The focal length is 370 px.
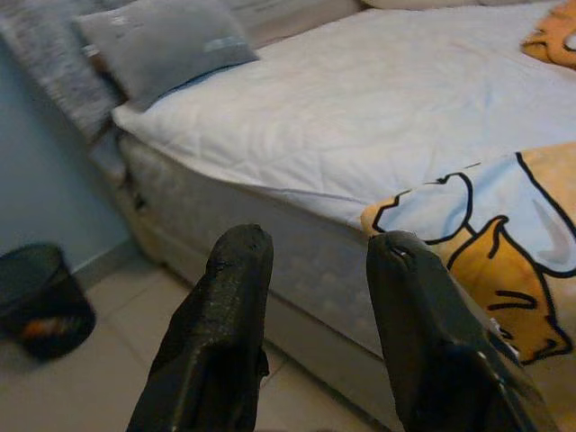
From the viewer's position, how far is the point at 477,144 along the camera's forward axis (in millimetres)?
521

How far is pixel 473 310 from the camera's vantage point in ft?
0.218

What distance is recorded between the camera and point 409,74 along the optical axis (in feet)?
2.591

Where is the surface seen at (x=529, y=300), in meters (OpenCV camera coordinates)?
(0.227, 0.080, 0.351)

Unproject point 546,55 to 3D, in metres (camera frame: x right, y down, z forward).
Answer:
(0.506, -0.321, 0.729)

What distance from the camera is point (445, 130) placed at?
568 mm

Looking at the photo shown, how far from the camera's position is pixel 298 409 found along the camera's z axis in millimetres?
819

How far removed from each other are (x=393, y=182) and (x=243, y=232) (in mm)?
430

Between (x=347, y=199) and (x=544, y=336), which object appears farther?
(x=347, y=199)

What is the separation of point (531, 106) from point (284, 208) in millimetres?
427

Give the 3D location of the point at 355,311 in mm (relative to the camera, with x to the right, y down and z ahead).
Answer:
(101, 150, 580)

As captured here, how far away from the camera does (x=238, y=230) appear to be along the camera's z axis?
0.094 meters

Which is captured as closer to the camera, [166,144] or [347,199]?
[347,199]

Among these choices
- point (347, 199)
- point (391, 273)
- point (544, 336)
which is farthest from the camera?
point (347, 199)

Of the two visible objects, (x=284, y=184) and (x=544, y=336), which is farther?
(x=284, y=184)

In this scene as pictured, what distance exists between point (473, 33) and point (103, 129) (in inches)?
39.38

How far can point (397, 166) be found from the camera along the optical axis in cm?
51.4

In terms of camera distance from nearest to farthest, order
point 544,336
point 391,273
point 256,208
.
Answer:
point 391,273
point 544,336
point 256,208

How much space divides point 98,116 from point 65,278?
1.500 ft

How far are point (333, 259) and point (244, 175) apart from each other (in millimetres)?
216

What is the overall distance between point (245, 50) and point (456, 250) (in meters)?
0.864

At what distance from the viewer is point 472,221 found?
400 mm

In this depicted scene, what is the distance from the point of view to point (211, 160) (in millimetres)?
700
